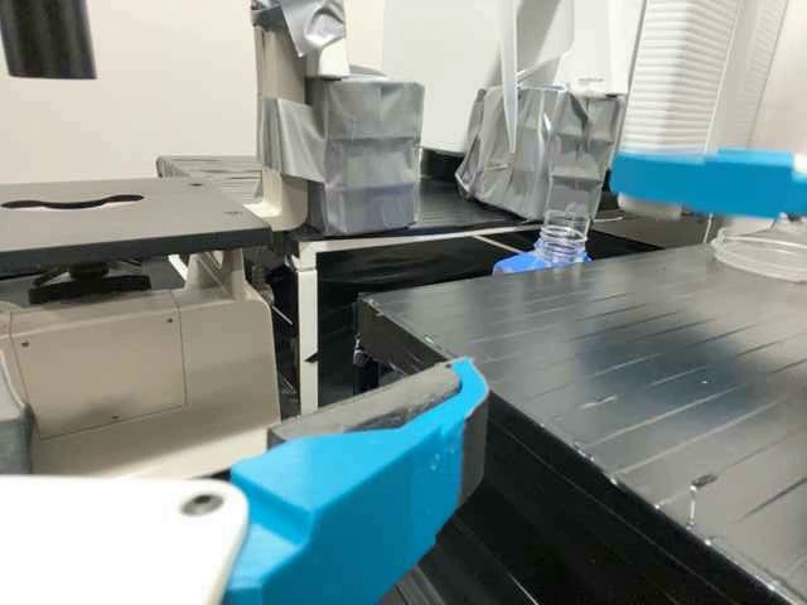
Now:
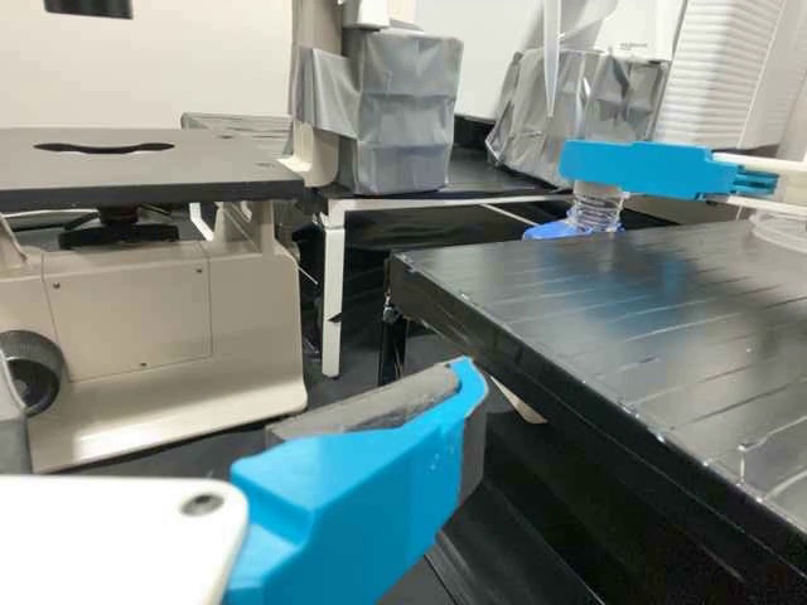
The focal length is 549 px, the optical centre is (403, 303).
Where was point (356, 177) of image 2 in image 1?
[325, 218]
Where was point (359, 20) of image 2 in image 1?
[321, 71]
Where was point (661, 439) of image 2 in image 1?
[614, 481]
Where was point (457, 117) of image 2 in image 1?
[427, 152]
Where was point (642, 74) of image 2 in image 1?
[600, 108]
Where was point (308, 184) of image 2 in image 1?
[277, 229]
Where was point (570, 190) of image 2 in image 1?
[538, 221]
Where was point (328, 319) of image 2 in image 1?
[304, 359]
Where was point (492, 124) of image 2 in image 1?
[461, 157]
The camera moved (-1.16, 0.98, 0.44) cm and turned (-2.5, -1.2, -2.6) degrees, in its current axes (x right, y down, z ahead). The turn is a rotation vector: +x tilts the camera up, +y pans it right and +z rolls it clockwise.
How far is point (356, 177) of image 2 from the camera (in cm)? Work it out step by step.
In image 1: (325, 218)
Lens distortion: small
Without the rotation = (325, 218) rotated by (2.5, 1.2, 2.6) degrees = (341, 190)
Shift in x = 341 - 356 = -15 px
Pixels from centre = 341 - 403 = -62 px
Depth = (focal length × move right - pixels from centre × move ahead) / shift = (549 × (-1.16) - (-62) × 0.44) / (-15) = (-636.84 - (-27.28)) / (-15) = -609.56 / (-15) = 40.6 cm
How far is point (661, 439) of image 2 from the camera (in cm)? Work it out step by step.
In image 1: (614, 481)
Lens distortion: small
Without the rotation = (614, 481) rotated by (2.5, 1.2, 2.6) degrees = (617, 466)
Shift in x = 617 - 661 = -44 px
Pixels from centre = 617 - 403 = 214 px
Depth = (focal length × move right - pixels from centre × move ahead) / shift = (549 × (-1.16) - 214 × 0.44) / (-44) = (-636.84 - 94.16) / (-44) = -731 / (-44) = 16.6 cm
